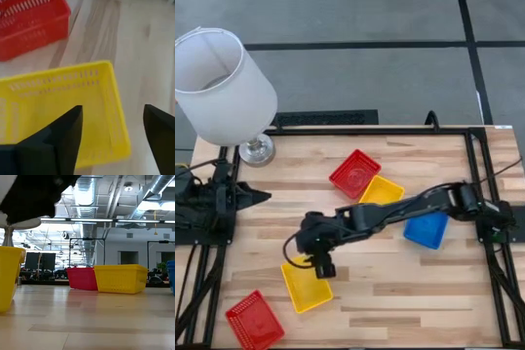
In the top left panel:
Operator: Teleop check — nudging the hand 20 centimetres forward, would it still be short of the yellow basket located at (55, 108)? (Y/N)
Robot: N
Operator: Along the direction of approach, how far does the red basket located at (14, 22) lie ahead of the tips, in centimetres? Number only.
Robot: 22.6
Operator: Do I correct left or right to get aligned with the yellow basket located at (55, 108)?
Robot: left
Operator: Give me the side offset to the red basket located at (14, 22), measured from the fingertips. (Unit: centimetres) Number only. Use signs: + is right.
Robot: -16.0
